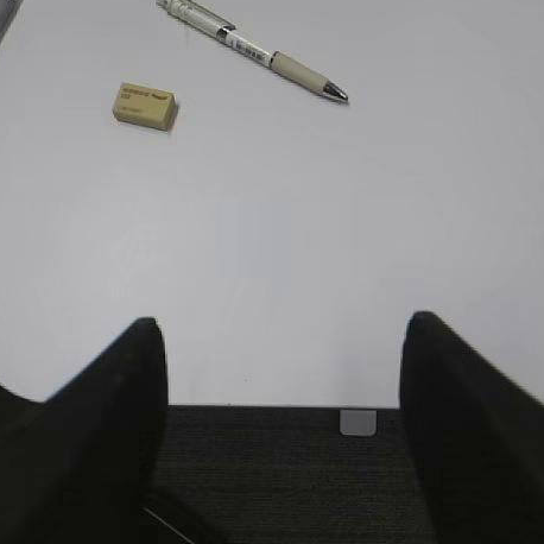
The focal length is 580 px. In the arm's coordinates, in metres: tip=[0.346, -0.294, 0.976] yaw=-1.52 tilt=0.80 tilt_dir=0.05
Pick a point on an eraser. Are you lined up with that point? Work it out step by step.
Eraser: at (139, 105)
Spot straight below the gripper: (279, 451)
Offset right in the image ≈ -0.084 m
Offset up in the image ≈ 0.181 m
Image right, in the arm's axes = (cos(yaw), sin(yaw)) = (cos(-1.52), sin(-1.52)) = (0.051, -0.999)
Image up, in the arm's axes = (-sin(yaw), cos(yaw)) = (0.999, 0.051)
Move = offset right × image right + offset up × image up = -0.084 × (0.051, -0.999) + 0.181 × (0.999, 0.051) = (0.177, 0.093) m
New position = tip + move = (0.346, -0.294) + (0.177, 0.093) = (0.523, -0.201) m
Length of the move = √(0.177² + 0.093²) = 0.200 m
Lined up (within 0.02 m)? 0.200 ≥ 0.02, so no
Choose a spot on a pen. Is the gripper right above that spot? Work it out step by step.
Pen: at (181, 8)
Spot straight below the gripper: (279, 451)
Offset right in the image ≈ -0.064 m
Offset up in the image ≈ 0.256 m
Image right, in the arm's axes = (cos(yaw), sin(yaw)) = (cos(-1.52), sin(-1.52)) = (0.051, -0.999)
Image up, in the arm's axes = (-sin(yaw), cos(yaw)) = (0.999, 0.051)
Move = offset right × image right + offset up × image up = -0.064 × (0.051, -0.999) + 0.256 × (0.999, 0.051) = (0.252, 0.077) m
New position = tip + move = (0.346, -0.294) + (0.252, 0.077) = (0.598, -0.217) m
Length of the move = √(0.252² + 0.077²) = 0.264 m
Lined up (within 0.02 m)? 0.264 ≥ 0.02, so no
